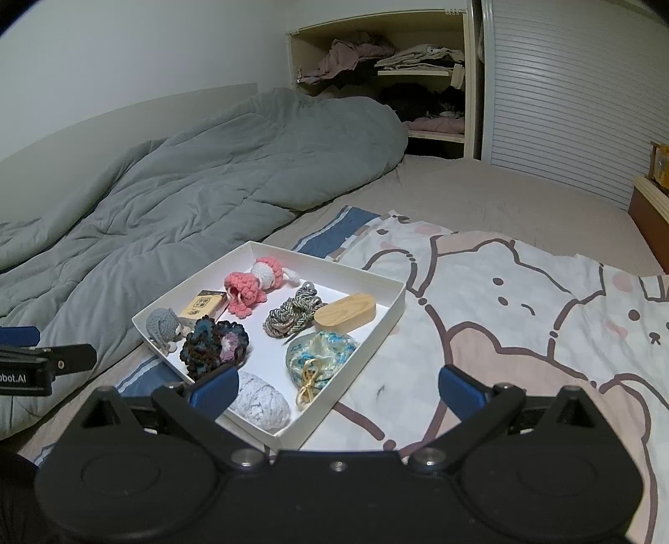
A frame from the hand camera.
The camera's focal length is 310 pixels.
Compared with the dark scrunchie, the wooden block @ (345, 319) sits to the right in the photo.
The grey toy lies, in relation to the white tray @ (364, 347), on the left side of it in the image.
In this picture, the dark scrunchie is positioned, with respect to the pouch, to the left.
